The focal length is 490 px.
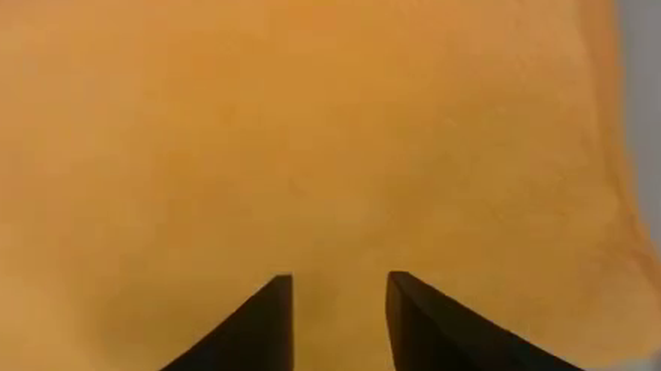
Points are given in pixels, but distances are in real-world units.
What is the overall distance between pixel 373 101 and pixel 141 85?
2.42 inches

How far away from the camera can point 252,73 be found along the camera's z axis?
12.8 cm

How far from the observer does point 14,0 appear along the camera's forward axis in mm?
126

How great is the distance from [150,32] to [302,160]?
2.07 inches

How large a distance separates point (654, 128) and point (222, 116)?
0.375 ft

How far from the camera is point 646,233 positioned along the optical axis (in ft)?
0.449

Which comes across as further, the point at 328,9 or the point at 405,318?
the point at 328,9

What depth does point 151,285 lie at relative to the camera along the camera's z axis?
129 millimetres

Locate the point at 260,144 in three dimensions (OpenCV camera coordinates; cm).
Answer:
(-1.9, -1.1, 12.9)

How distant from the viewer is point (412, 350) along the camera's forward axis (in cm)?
8.8

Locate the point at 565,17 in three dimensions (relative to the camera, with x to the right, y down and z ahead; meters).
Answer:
(0.059, -0.043, 0.131)

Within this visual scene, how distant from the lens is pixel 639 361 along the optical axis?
138 mm

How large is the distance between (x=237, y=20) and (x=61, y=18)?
0.048m

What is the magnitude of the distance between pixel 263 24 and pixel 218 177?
0.136ft

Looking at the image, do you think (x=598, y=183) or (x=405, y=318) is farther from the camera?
(x=598, y=183)

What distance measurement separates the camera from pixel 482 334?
0.075m

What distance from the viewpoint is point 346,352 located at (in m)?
0.132

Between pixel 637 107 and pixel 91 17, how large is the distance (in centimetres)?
14.7

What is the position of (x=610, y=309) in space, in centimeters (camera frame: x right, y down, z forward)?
(7.5, 3.4, 13.5)

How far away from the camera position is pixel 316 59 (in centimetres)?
12.9
